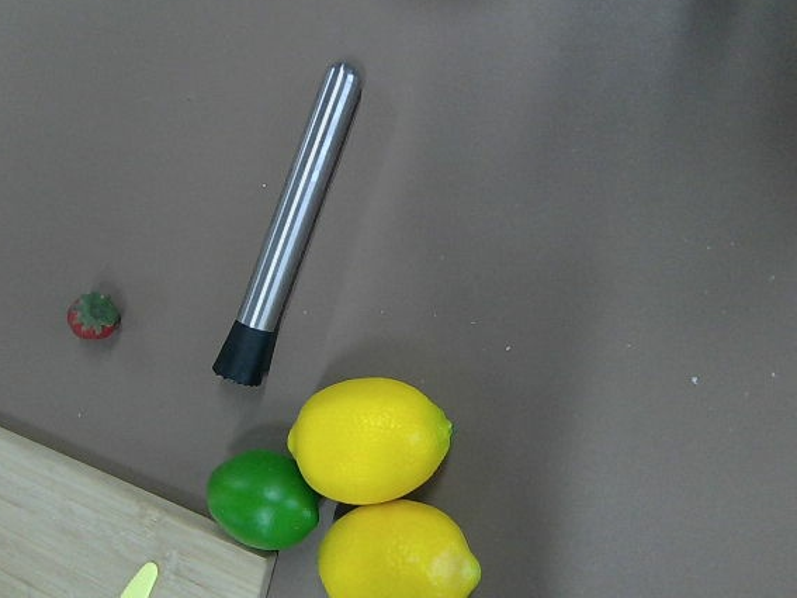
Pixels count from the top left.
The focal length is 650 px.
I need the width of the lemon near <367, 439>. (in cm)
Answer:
8 cm
